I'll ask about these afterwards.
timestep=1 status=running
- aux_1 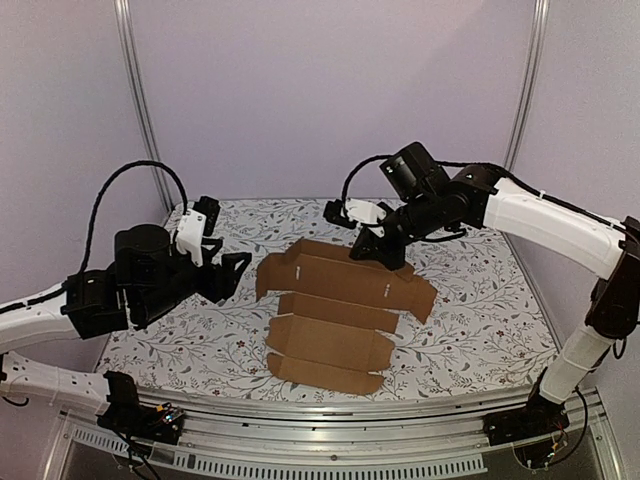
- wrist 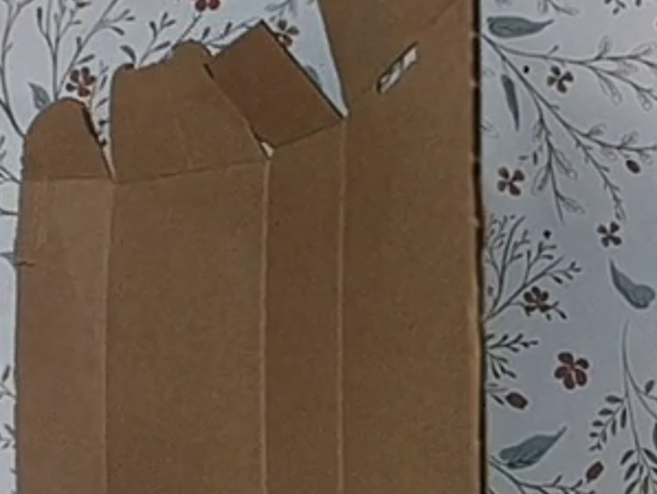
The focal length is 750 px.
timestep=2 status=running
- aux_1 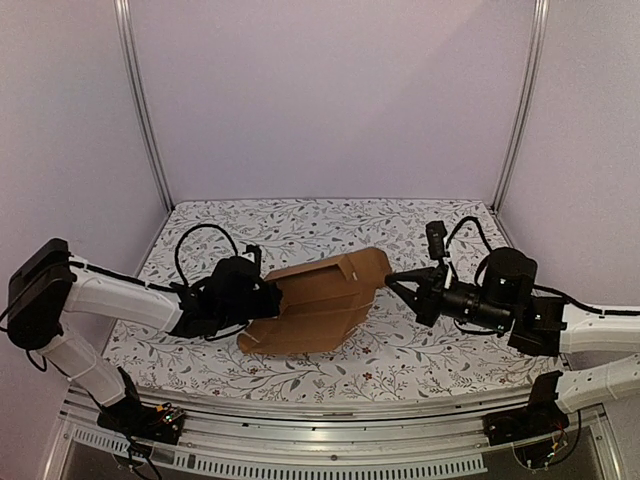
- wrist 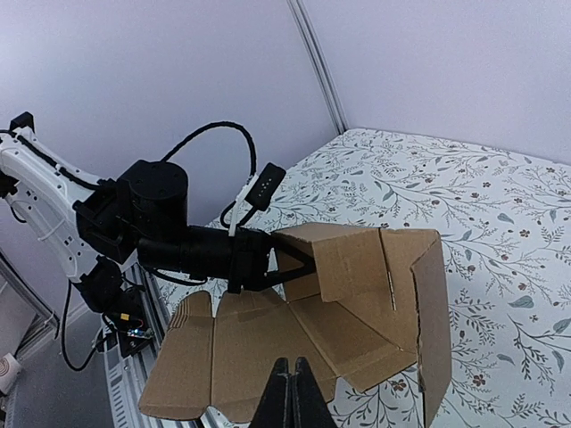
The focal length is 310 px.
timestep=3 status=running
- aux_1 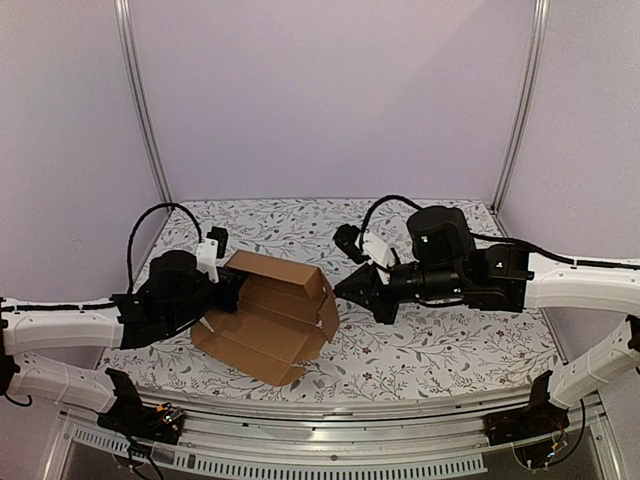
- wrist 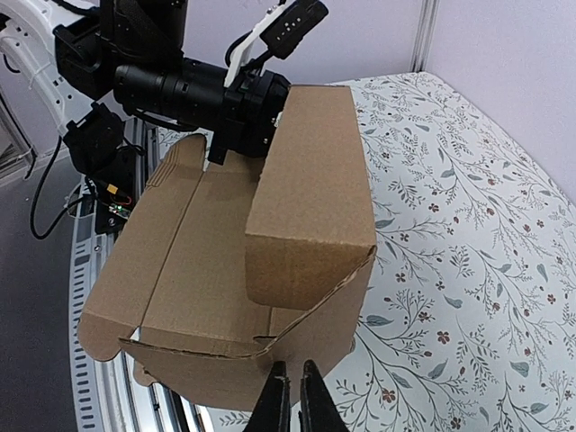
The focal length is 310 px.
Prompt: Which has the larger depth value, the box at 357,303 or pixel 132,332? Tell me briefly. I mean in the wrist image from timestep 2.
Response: pixel 132,332

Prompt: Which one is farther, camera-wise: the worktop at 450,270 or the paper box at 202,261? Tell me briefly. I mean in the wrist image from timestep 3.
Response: The worktop is deeper.

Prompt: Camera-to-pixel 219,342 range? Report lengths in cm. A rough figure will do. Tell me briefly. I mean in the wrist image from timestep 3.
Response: I'd estimate 18 cm.

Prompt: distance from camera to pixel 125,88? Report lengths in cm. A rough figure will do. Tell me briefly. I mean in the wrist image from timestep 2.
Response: 59 cm or so.

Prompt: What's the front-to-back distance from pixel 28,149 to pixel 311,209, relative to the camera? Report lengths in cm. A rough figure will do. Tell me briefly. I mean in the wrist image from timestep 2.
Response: That's about 33 cm.

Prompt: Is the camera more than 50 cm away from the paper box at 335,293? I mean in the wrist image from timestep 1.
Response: No

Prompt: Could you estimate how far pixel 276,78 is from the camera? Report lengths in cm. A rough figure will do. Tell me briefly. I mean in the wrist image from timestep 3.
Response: 24 cm.

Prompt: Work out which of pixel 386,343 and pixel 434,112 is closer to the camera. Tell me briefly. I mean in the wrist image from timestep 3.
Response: Pixel 386,343, it seems.

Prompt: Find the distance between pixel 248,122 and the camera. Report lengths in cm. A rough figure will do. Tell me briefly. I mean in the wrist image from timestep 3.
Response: 23 cm or so.

